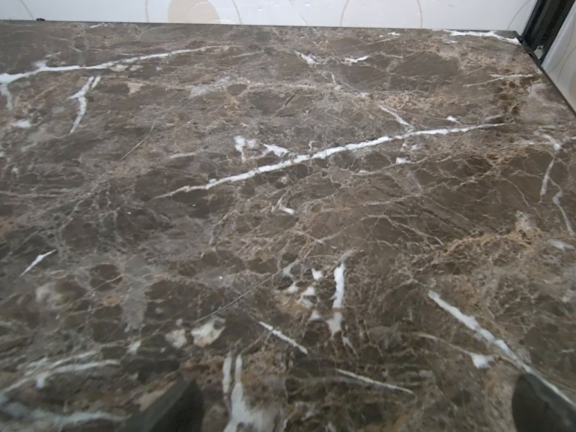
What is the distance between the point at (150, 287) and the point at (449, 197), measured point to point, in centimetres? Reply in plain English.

Straight line: 19.6 centimeters.

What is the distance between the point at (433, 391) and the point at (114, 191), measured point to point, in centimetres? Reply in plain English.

Straight line: 22.9 centimeters.

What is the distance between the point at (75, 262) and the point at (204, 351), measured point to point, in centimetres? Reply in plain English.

Straight line: 9.5 centimeters.

